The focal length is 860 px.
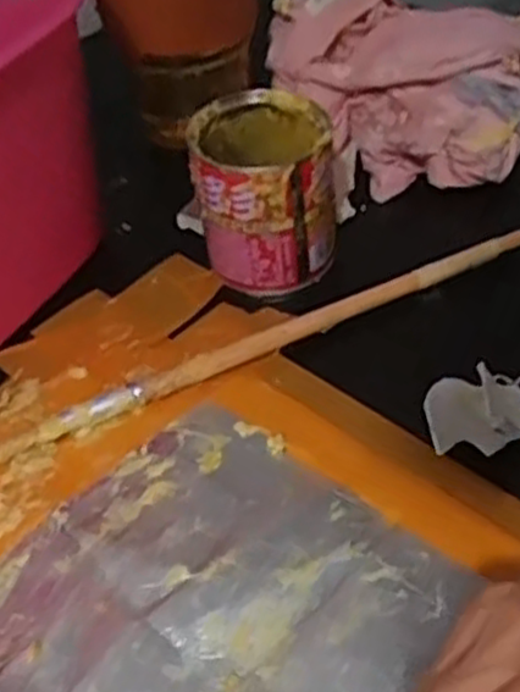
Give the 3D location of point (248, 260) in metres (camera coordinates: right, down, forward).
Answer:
(-0.005, -0.038, 0.416)

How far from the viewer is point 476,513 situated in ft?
1.080

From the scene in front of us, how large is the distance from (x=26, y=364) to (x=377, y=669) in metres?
0.220

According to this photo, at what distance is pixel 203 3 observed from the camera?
45.6 centimetres

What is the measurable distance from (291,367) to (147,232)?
0.928 feet

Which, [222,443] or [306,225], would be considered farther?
[306,225]

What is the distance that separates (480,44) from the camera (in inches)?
17.75

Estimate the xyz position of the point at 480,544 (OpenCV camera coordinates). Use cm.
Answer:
(8.4, 7.5, 31.7)

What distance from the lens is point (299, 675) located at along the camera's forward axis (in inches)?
11.16

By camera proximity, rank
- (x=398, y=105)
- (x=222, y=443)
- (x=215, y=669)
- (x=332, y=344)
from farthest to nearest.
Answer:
(x=398, y=105) > (x=332, y=344) > (x=222, y=443) > (x=215, y=669)

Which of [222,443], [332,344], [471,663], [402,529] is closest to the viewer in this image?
[471,663]

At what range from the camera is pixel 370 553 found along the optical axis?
0.314 meters

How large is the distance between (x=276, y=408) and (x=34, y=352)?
12.1 centimetres

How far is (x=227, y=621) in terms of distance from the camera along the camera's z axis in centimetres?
30.0

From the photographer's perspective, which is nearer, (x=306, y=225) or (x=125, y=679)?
(x=125, y=679)

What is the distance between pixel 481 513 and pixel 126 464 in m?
0.146

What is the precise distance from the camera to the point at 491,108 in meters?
0.451

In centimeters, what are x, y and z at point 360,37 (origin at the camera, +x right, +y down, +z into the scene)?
(5.6, -16.5, 50.4)

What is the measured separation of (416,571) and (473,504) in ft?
0.140

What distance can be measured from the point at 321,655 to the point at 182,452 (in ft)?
0.356

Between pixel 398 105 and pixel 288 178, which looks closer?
pixel 288 178

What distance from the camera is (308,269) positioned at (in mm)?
421

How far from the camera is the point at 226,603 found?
305 millimetres
